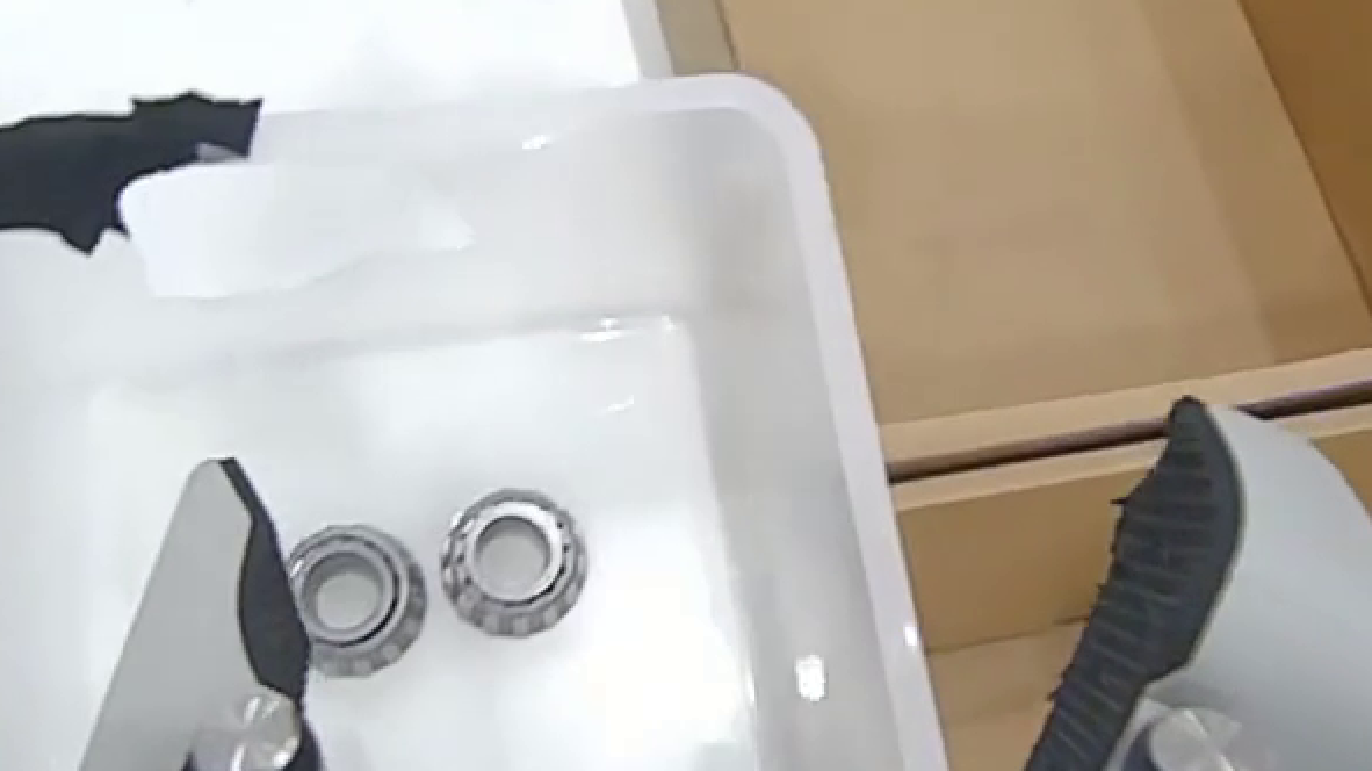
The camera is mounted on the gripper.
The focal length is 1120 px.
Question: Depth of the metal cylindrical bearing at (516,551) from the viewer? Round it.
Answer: roughly 30 centimeters

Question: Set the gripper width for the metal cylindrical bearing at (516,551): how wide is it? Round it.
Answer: roughly 4 centimeters

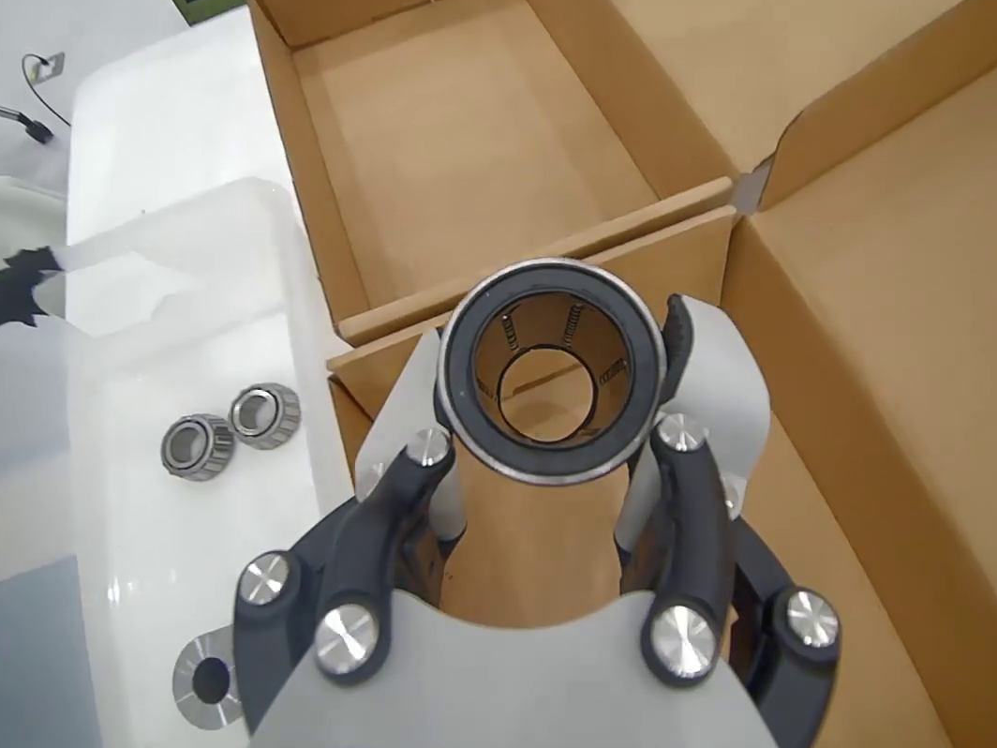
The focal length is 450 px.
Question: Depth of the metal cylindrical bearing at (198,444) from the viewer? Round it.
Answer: roughly 26 centimeters

